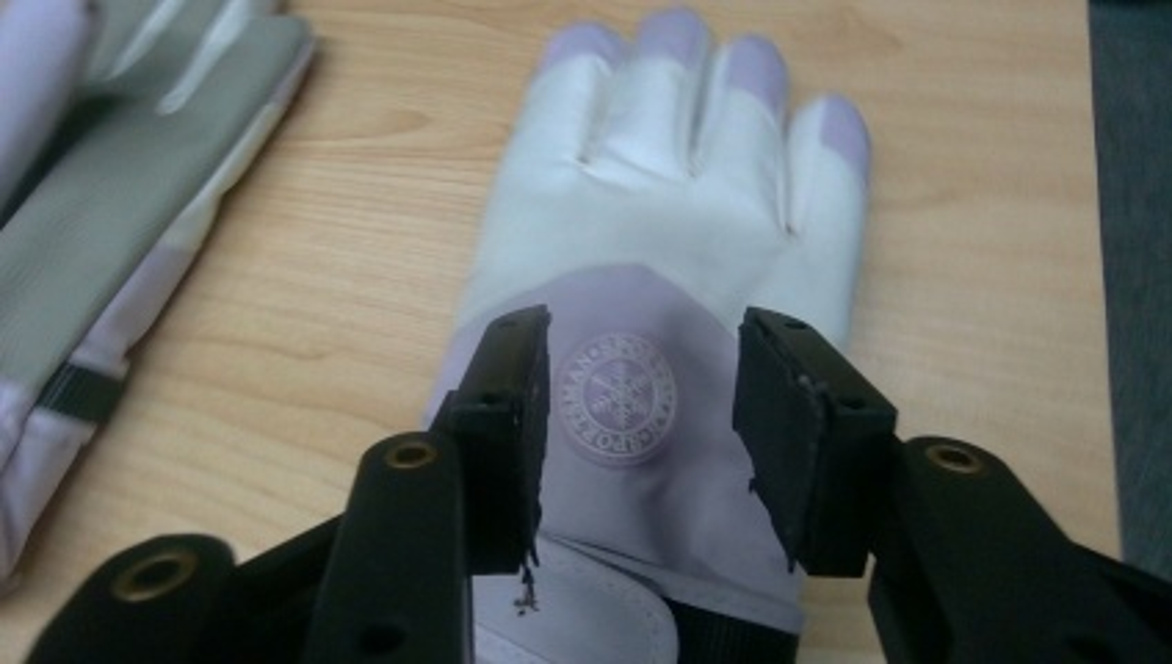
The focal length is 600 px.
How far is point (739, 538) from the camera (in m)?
0.11
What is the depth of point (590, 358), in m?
0.14
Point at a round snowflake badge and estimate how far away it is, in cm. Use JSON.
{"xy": [623, 397], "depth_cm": 13.1}
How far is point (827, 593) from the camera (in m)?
0.15
